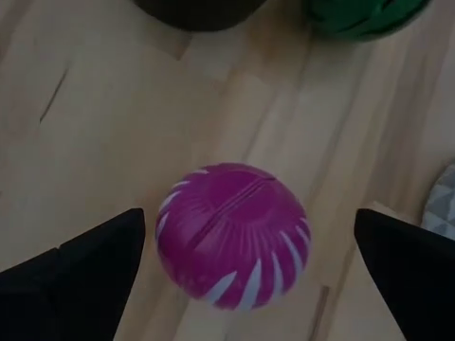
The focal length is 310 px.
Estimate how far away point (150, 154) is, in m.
0.13
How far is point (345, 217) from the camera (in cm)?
15.8
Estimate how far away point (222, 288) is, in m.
0.09
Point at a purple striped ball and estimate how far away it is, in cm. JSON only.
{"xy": [233, 235], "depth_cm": 9.5}
